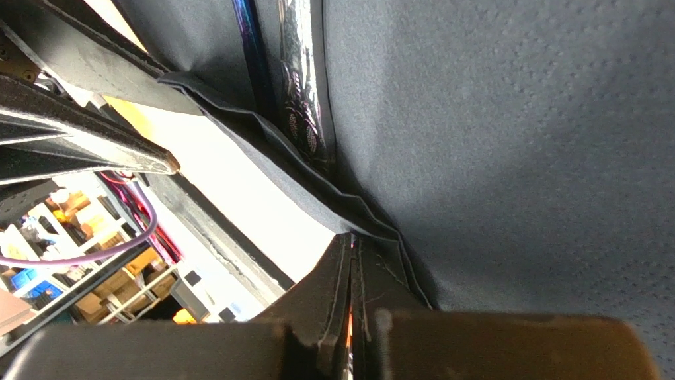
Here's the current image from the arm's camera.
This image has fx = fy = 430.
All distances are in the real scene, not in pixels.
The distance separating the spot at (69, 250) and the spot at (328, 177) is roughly 4.74 m.
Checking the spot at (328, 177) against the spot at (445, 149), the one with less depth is the spot at (445, 149).
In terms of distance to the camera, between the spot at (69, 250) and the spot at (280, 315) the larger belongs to the spot at (69, 250).
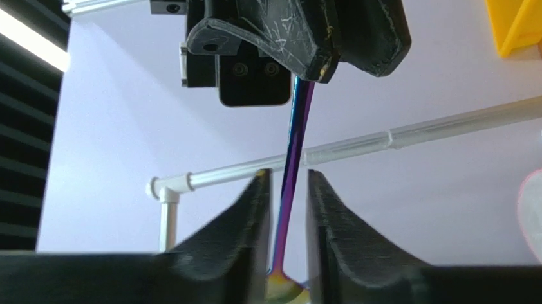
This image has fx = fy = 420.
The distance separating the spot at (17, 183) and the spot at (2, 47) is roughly 1.13 m.
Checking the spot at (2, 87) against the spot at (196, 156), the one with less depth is the spot at (196, 156).
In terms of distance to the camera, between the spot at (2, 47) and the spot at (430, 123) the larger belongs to the spot at (2, 47).
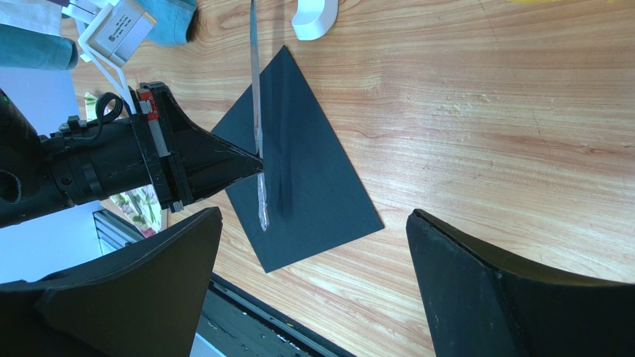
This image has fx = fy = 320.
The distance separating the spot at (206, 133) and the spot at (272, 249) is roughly 0.19 m.
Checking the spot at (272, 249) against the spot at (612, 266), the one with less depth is the spot at (612, 266).
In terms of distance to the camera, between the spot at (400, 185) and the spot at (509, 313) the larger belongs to the spot at (400, 185).
